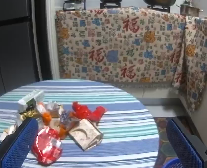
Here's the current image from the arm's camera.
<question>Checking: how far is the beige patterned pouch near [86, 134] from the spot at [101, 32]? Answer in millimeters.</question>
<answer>803</answer>
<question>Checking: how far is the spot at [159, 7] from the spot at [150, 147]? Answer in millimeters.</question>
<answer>1199</answer>
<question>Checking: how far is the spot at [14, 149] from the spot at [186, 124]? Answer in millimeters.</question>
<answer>1277</answer>
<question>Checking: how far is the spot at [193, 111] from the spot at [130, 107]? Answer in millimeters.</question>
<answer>661</answer>
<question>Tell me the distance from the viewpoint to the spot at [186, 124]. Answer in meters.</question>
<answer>1.078</answer>
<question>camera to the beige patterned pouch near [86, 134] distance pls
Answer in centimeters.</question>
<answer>38.9</answer>
